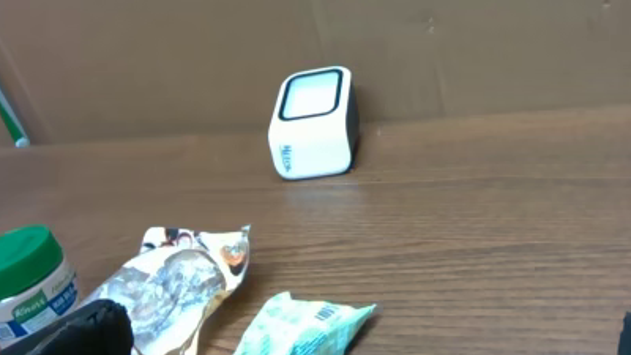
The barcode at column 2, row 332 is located 16in from the end effector's fingertips.
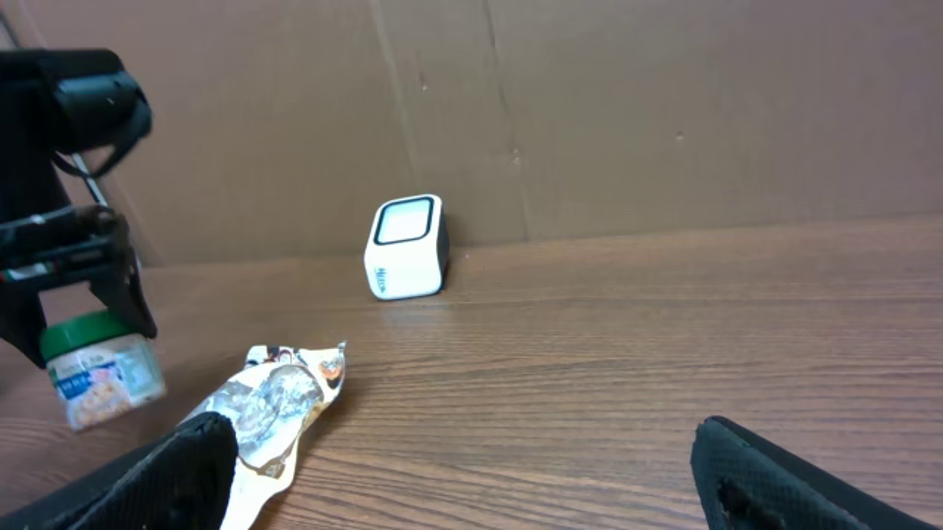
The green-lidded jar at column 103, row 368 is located 14in from the end effector's fingertips.
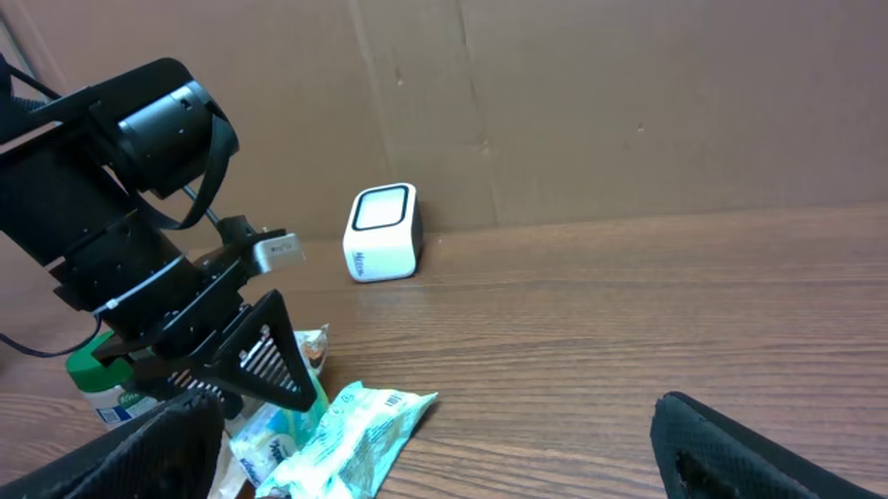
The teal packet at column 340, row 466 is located 9in from the end effector's fingertips.
